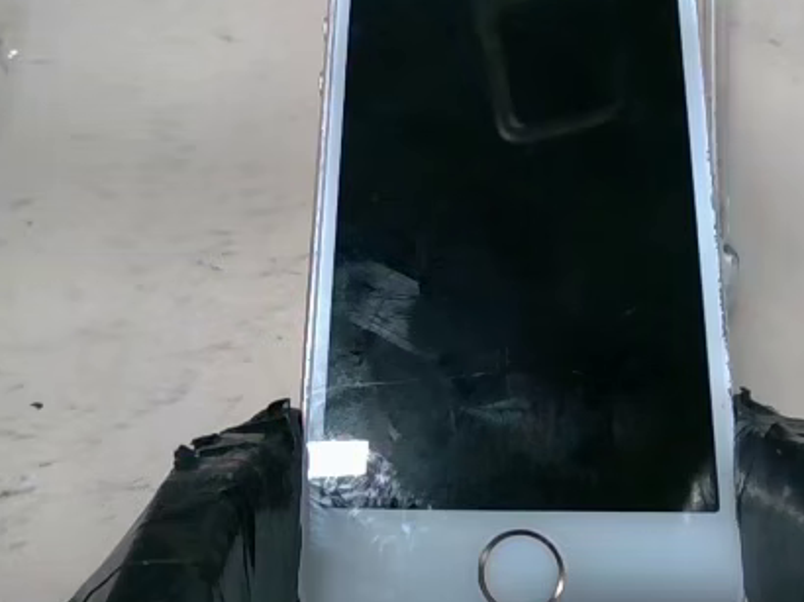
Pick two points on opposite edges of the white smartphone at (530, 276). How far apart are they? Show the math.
Actual size ≈ 5.5 cm
Edge pixels: (312, 276), (718, 276)
Apparent size = 718 - 312 = 406 px
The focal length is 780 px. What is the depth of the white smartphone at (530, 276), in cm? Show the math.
Depth = focal length × actual size / apparent size = 780 × 5.5 / 406 = 10.6 cm
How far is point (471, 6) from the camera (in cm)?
11.5
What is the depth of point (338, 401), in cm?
10.0
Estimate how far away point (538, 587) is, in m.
0.092
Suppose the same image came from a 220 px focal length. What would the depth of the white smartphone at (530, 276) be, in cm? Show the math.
Depth = focal length × actual size / apparent size = 220 × 5.5 / 406 = 3.0 cm
